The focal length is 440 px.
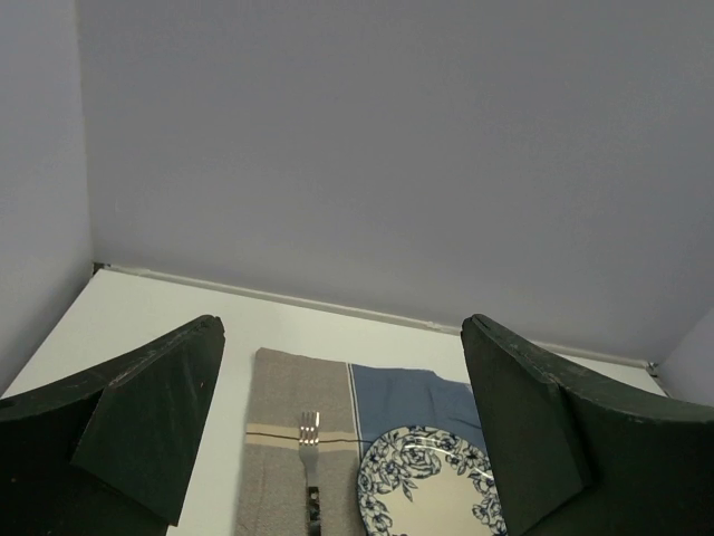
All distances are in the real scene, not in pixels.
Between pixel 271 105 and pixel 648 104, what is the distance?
0.557 metres

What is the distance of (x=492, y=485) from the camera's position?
0.568 metres

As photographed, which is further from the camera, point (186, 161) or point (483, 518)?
point (186, 161)

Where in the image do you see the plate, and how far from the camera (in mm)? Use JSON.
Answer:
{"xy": [430, 481], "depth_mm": 549}

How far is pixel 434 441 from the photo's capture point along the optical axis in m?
0.596

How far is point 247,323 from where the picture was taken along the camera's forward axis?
27.68 inches

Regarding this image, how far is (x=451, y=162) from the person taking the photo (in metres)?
0.678

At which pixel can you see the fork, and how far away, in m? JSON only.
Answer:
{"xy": [309, 448], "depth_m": 0.541}

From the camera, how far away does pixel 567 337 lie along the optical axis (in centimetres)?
91.1

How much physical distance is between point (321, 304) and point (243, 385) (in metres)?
0.243

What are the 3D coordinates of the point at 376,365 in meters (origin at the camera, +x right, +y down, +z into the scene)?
(0.026, 0.147, 0.705)

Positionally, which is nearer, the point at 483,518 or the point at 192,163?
the point at 483,518

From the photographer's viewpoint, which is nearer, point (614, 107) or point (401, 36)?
point (401, 36)

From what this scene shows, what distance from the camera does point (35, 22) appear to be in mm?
462

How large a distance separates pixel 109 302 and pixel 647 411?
725 millimetres

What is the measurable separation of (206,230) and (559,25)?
59.8 centimetres

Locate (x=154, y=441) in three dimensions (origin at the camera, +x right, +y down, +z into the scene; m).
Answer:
(-0.048, 0.039, 0.102)

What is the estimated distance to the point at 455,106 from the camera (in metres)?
0.630

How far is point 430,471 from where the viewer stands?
56.2 cm
